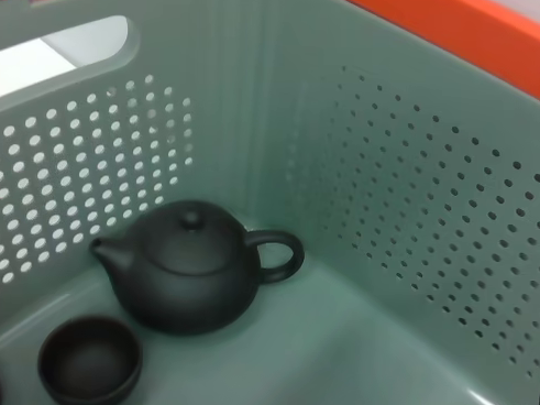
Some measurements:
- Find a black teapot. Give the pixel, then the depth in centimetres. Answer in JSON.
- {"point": [196, 267], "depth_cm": 33.2}
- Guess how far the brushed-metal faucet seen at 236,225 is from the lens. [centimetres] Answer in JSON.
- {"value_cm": null}
